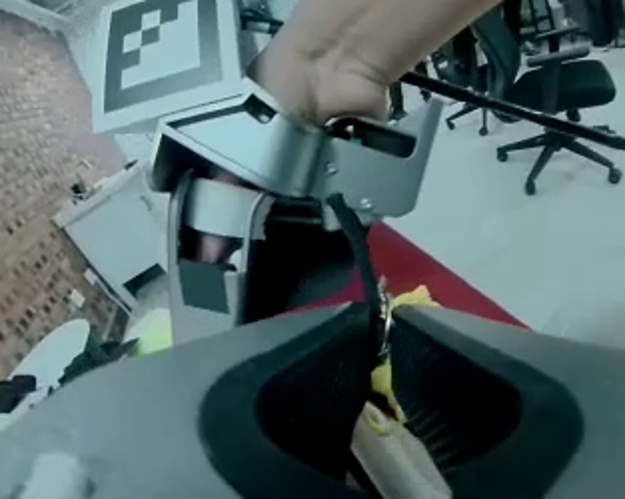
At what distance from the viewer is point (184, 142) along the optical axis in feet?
0.34

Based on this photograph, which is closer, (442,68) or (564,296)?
(564,296)

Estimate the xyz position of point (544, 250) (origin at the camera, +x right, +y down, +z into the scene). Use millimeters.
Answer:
(848, 54, 945)

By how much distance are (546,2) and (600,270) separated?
13.067 ft

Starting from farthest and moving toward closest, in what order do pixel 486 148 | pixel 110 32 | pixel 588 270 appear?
pixel 486 148, pixel 588 270, pixel 110 32

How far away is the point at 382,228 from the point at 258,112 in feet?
0.78

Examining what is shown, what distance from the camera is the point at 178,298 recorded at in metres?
0.13

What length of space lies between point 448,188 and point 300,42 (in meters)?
1.61

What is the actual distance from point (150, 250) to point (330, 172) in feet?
7.32

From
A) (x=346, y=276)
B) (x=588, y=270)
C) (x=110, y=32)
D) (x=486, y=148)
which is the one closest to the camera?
(x=110, y=32)

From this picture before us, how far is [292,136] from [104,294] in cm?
232.9

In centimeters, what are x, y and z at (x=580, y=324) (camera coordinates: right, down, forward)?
(76.9, 28.3, 71.7)

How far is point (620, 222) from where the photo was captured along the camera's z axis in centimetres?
79.3

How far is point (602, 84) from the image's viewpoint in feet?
2.38

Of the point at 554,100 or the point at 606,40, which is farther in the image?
the point at 606,40

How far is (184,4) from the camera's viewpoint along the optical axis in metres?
0.09

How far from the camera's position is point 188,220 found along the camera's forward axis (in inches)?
4.76

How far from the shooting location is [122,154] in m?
3.13

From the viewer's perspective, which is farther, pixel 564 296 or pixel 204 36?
pixel 564 296

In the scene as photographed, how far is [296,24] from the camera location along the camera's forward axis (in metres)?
0.11

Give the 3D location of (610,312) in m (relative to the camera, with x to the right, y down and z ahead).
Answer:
(0.861, 0.261, 0.673)

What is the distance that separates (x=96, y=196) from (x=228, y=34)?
7.121 feet

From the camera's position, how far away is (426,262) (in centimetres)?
25.7
